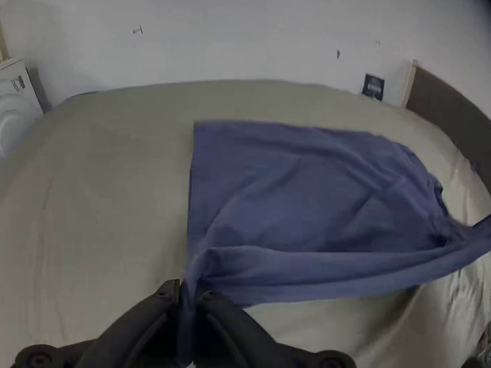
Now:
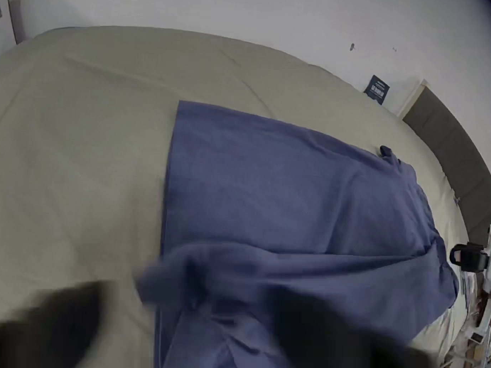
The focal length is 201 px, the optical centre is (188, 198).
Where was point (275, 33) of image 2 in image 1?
[266, 63]
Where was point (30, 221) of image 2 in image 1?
[92, 250]
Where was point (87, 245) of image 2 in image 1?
[136, 260]
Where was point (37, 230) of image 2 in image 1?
[98, 255]
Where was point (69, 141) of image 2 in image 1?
[113, 193]
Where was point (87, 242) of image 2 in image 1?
[135, 258]
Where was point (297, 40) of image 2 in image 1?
[287, 63]
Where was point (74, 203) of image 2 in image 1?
[124, 235]
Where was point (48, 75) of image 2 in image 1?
[83, 141]
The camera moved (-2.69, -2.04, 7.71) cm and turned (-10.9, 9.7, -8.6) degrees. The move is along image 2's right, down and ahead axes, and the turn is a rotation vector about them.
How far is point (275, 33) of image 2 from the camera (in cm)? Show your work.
Match in image 1: (266, 63)
Lens distortion: too large to triangulate
Depth by eye: about 61.9 cm
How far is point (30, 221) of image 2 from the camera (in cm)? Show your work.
Match in image 1: (92, 250)
Lens distortion: too large to triangulate
Depth by eye: about 15.2 cm
